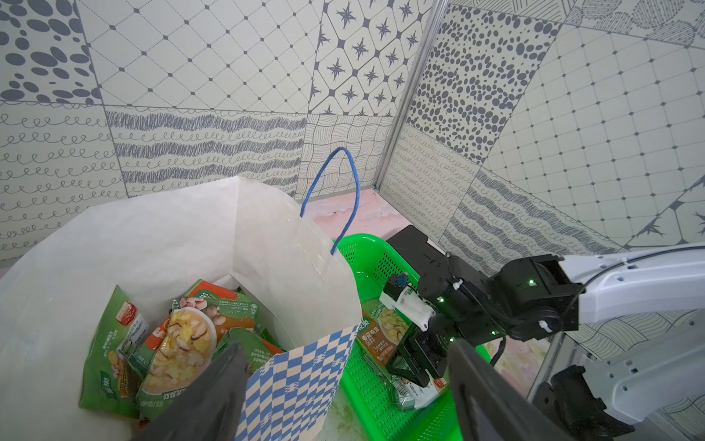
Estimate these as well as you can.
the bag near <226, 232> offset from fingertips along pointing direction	10.9 inches
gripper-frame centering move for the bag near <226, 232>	Left by 7.6 inches, down by 4.4 inches
